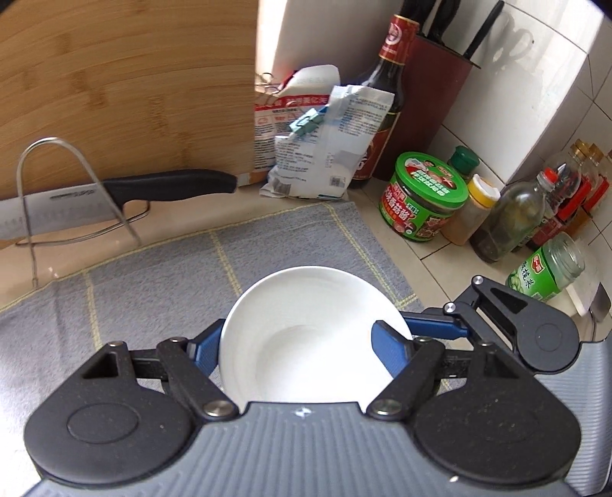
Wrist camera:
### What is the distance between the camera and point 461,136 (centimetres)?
approx. 37.1 centimetres

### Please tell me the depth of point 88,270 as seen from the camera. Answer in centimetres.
approx. 23.9 centimetres

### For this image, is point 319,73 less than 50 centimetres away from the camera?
yes

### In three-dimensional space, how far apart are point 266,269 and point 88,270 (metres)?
approx. 0.195 metres

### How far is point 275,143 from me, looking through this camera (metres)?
approx. 0.303 metres

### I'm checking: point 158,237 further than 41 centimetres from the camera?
no

